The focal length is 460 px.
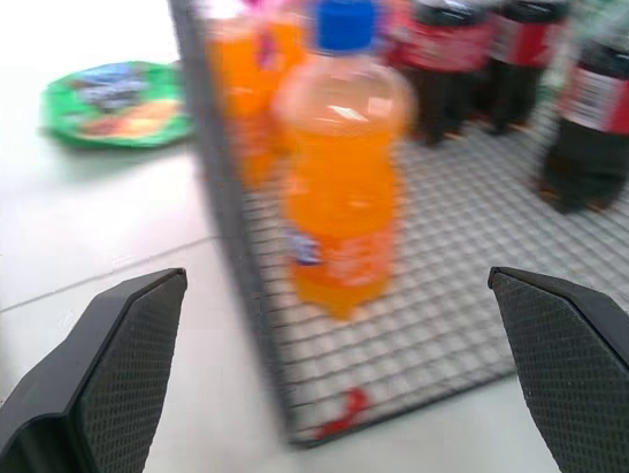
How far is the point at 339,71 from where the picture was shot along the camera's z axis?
0.601 feet

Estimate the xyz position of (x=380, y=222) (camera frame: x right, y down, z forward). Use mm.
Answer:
(31, -7, 222)

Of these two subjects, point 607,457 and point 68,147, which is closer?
point 607,457

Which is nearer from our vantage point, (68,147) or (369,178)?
(369,178)

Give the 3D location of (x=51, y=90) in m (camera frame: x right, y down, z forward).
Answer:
(-0.266, -0.148, 0.445)

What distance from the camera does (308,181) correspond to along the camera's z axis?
0.205m

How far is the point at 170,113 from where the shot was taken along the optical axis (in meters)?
0.424

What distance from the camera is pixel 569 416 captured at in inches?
3.00

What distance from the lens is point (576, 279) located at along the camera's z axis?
0.269 meters

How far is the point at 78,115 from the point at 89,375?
0.421m

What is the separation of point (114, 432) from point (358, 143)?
155 mm

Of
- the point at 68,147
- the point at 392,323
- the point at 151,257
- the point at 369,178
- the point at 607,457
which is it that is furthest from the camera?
the point at 68,147

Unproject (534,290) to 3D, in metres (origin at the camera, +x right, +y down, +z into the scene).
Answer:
(0.041, 0.010, 0.086)

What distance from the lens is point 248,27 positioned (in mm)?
300

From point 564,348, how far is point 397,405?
0.153m

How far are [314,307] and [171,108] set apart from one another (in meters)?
0.269

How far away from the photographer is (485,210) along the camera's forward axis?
0.333 meters

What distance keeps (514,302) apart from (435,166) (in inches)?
11.92

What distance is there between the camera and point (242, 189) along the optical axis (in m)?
0.142

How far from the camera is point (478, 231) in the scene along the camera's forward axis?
1.031 ft

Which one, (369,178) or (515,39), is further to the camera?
(515,39)

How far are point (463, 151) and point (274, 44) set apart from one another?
7.40 inches

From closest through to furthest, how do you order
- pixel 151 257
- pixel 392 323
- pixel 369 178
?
pixel 369 178 → pixel 392 323 → pixel 151 257
